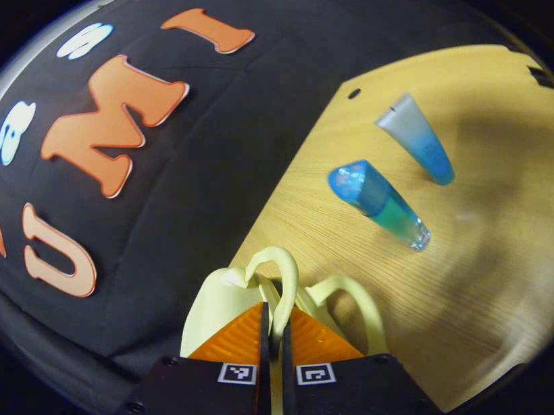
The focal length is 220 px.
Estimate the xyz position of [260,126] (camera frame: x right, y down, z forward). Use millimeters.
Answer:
(-49, -277, 608)

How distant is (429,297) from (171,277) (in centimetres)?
66.0

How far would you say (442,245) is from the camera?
177 mm

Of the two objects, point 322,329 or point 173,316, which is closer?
point 322,329

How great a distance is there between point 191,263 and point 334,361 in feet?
2.05

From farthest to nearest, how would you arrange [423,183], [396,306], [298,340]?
[423,183] > [396,306] > [298,340]

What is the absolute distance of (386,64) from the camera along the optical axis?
498 mm

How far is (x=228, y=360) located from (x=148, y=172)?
563 millimetres

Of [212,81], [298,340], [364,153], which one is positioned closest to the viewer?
[298,340]

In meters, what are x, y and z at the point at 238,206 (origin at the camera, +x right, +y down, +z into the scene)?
(-0.114, -0.003, 0.641)

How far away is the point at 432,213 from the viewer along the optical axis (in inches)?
8.25

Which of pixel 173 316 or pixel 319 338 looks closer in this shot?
pixel 319 338

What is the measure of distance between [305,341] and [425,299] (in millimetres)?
154

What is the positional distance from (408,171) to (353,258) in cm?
16.8

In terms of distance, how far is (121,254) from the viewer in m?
0.50

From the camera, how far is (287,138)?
2.150 ft

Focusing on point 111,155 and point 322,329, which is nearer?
point 322,329

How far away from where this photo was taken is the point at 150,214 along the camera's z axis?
0.52 m

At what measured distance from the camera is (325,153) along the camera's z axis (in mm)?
520

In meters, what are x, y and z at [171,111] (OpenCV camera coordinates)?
(-0.280, -0.295, 0.475)

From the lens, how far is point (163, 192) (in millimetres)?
529

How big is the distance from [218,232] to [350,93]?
661mm

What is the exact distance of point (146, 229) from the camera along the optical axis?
526 millimetres
